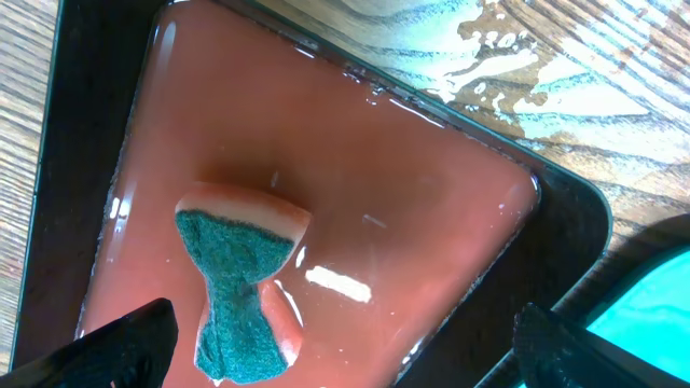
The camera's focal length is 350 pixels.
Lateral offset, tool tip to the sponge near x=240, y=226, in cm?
4.2 centimeters left
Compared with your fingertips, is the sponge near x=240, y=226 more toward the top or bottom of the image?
top
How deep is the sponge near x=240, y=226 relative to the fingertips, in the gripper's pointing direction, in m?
0.050 meters
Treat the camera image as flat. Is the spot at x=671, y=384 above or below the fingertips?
below
